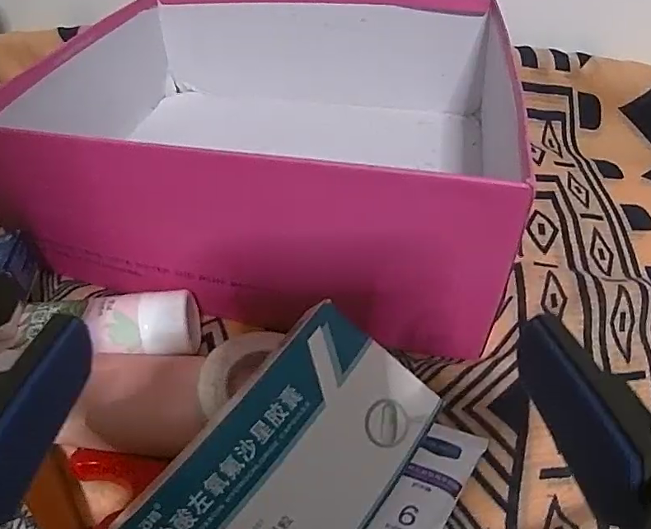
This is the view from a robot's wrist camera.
[request] Find the distance between the spot at (231,333) and the camera. [millimetres] Answer in a sentence.
[reply] I'd estimate 256 millimetres.
[request] Estimate the distance from the camera to the teal-and-white medicine carton located at (273,467). [millimetres] Tell me briefly.
[reply] Estimated at 160 millimetres.
[request] Any idea how far the spot at (265,386) is from the spot at (166,287)? [millimetres] Tell me briefly.
[reply] Somewhere around 110 millimetres.
[request] Tell me whether the spot at (582,53) is closer to the camera than the spot at (97,340). Answer yes or no.
[reply] No.
[request] What's the depth to the spot at (265,386)? [millimetres] Tell me briefly.
[reply] Somewhere near 170 millimetres.
